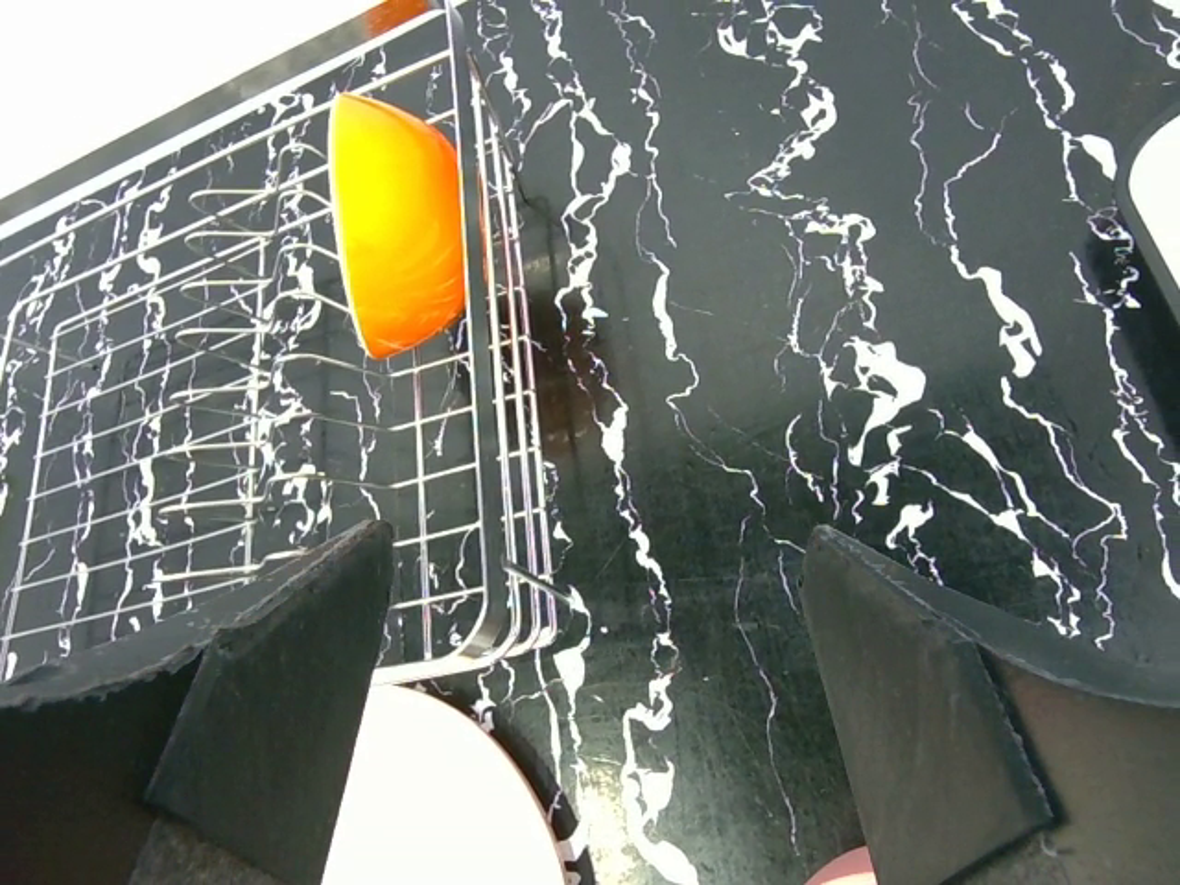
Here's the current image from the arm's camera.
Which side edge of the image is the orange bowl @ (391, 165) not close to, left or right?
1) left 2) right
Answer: 2
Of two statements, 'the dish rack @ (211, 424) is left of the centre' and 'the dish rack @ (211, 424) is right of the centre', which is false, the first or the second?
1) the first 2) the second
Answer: 2
